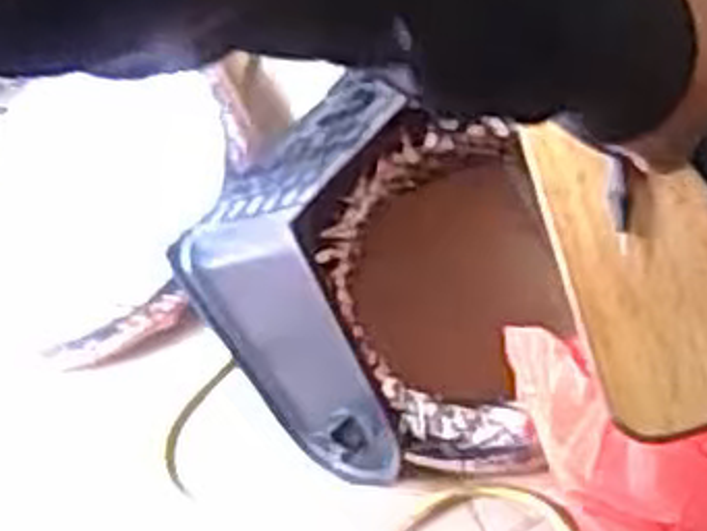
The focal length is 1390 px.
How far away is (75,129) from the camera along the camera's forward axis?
137.3cm

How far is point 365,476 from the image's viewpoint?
1.232 meters

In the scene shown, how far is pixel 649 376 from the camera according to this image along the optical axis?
682 millimetres

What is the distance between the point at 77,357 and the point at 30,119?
0.777 ft

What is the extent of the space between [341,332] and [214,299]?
124 mm

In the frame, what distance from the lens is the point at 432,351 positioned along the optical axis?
1.234m

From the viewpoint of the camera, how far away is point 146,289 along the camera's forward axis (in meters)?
1.331

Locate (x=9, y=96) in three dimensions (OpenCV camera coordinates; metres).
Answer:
(-0.317, -0.160, 1.387)

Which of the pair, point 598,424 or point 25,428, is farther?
point 25,428

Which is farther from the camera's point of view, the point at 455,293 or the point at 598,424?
the point at 455,293

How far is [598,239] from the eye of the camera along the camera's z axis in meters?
0.711

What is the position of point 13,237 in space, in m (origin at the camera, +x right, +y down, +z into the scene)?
(-0.310, -0.028, 1.380)

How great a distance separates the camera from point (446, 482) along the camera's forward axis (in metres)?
1.230

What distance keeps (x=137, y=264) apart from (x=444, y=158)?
0.983 feet

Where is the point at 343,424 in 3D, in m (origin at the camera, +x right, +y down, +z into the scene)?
(-0.006, 0.133, 1.200)

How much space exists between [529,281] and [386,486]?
0.218 m

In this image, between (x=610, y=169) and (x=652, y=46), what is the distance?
194 millimetres

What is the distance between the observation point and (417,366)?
1233 mm

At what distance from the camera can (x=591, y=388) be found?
104.5cm

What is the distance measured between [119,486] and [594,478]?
0.471m
